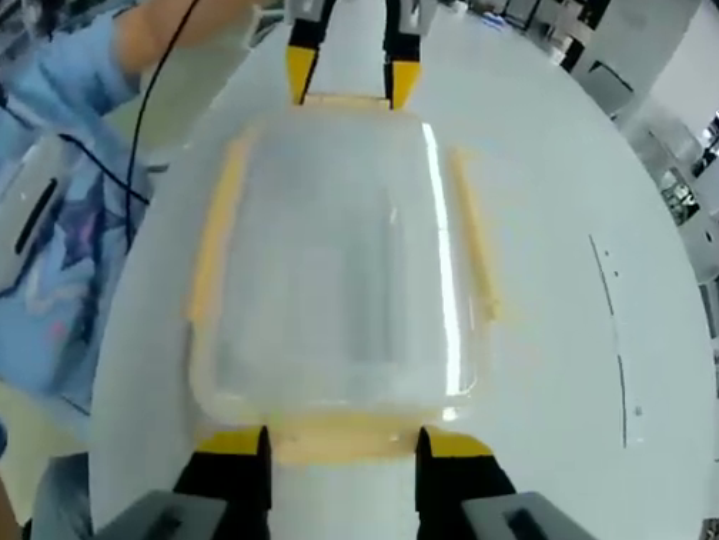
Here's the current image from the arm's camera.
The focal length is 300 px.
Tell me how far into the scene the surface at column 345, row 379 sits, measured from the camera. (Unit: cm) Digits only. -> 19.2
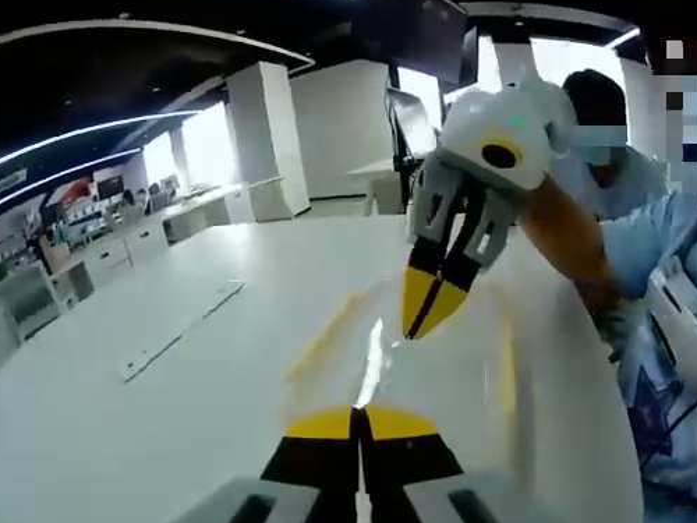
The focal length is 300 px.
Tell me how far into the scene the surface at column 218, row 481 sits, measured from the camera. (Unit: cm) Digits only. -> 17.5
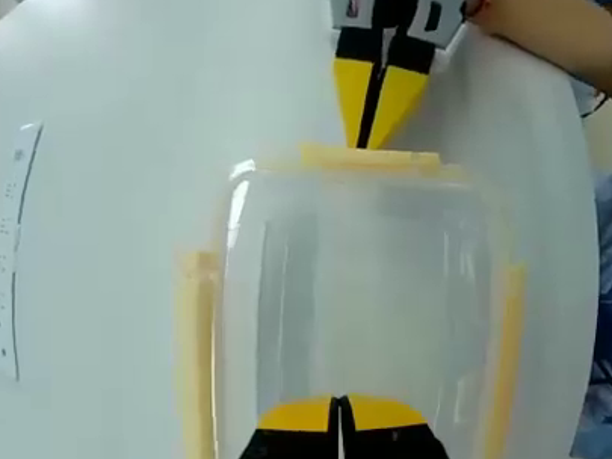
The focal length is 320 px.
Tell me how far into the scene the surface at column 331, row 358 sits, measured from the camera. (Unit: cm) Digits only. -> 19.2
